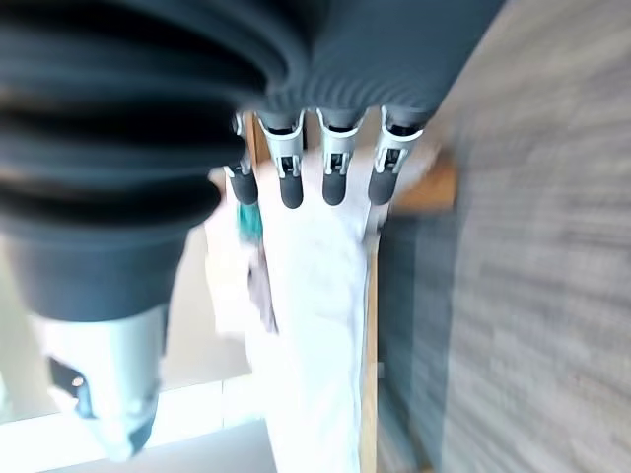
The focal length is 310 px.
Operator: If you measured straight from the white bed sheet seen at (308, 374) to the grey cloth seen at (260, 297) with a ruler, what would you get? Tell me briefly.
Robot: 0.268 m
